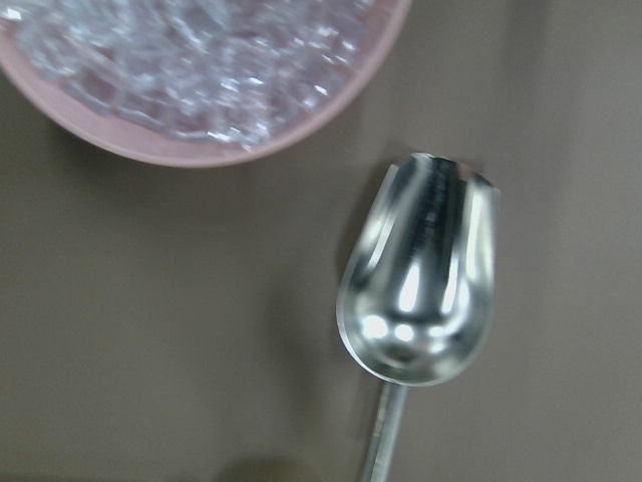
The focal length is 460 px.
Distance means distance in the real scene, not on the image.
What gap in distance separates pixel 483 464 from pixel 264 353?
7.61 inches

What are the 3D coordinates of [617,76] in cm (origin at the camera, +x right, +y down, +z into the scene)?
(19.4, -10.7, 30.3)

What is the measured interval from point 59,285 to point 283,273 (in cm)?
15.7

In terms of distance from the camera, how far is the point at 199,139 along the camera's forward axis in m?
0.241

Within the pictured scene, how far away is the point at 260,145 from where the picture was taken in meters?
0.238

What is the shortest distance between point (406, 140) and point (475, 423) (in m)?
0.220

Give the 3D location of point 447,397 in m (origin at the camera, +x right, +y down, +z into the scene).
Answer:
(0.095, 0.119, 0.350)

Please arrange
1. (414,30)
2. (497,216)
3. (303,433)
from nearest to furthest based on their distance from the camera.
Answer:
(414,30)
(497,216)
(303,433)

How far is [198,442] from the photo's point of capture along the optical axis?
352mm

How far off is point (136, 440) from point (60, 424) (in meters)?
0.057

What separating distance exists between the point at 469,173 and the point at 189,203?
0.189 metres

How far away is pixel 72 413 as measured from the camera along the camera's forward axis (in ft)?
1.131

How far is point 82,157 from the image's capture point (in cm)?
30.6

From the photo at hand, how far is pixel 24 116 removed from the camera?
300 millimetres

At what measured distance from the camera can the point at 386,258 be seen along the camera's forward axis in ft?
0.965

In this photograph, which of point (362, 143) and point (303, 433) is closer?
point (362, 143)

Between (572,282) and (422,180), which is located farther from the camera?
(572,282)

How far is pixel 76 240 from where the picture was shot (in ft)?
1.042

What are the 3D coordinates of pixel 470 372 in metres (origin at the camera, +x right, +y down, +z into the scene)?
(0.111, 0.099, 0.345)

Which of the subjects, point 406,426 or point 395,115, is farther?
point 406,426

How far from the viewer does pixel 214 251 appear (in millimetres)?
322

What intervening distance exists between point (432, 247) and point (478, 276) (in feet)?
0.122

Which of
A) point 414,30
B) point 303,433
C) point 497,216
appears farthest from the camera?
point 303,433
